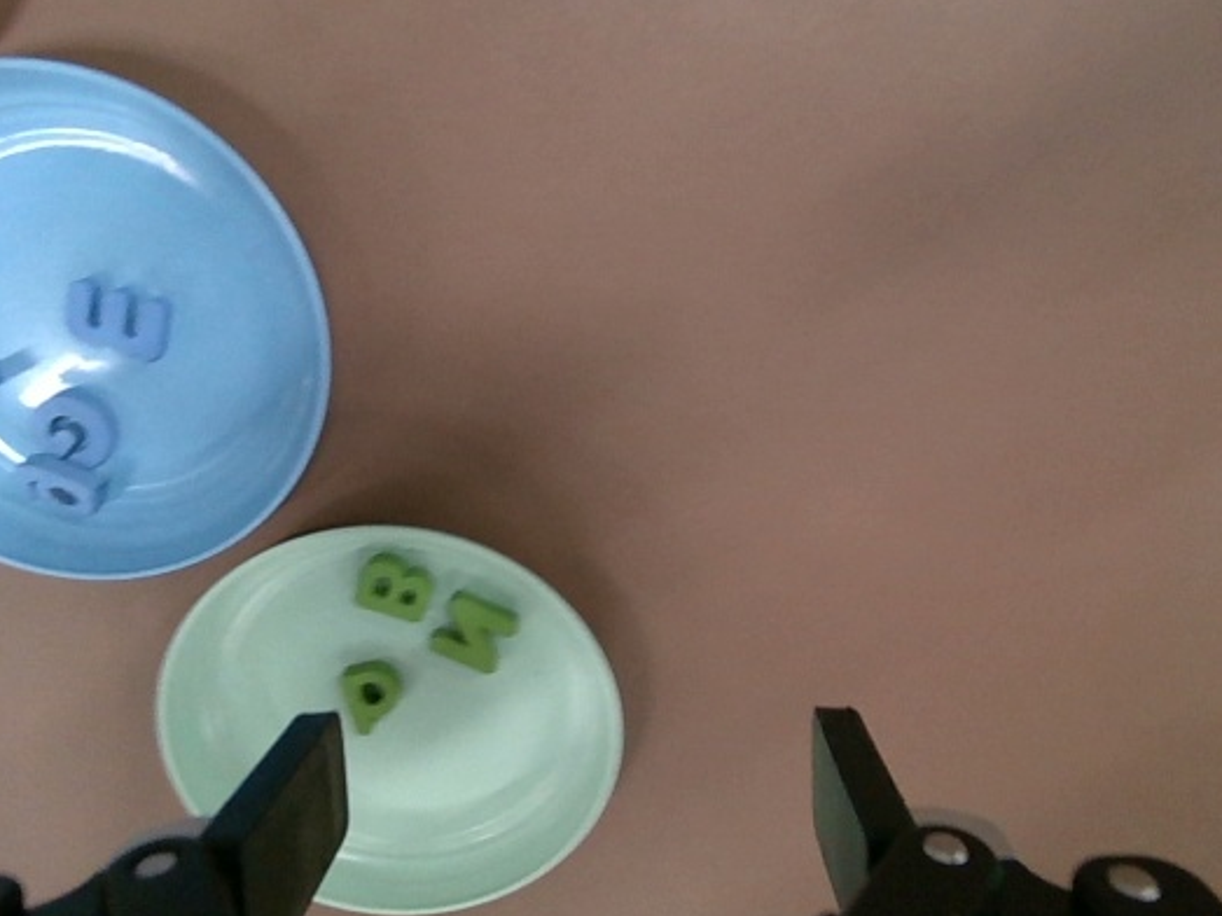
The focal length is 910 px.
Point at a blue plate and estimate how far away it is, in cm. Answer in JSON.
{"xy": [110, 356], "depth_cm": 35.8}
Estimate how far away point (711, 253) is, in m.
0.359
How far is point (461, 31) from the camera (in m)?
0.332
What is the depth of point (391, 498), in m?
0.385
